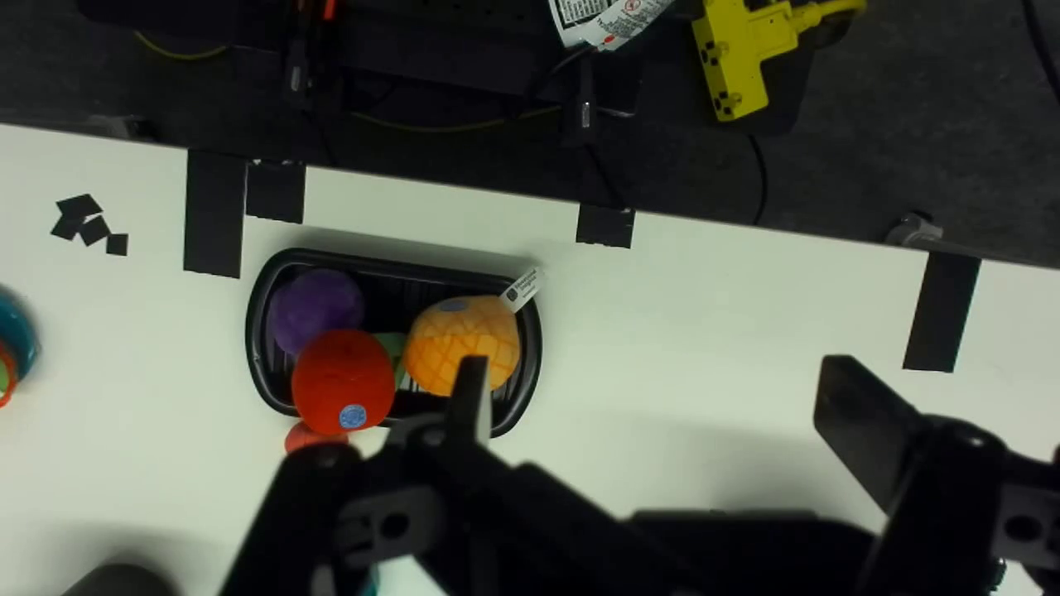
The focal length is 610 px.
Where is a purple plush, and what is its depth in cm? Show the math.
Position in the image: (318, 305)
Edge pixels: (269, 328), (358, 287)
Size in pixels = √((358 - 269)² + (328 - 287)²) = 98 px
Real size ≈ 8.1 cm
Distance from the camera = focal length · real size / size in pixels = 610 · 8.1 / 98 = 50.4 cm
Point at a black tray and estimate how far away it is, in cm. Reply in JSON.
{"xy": [402, 286], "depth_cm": 53.4}
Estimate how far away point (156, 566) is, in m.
0.61
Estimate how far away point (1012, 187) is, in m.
1.34
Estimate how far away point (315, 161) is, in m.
1.29
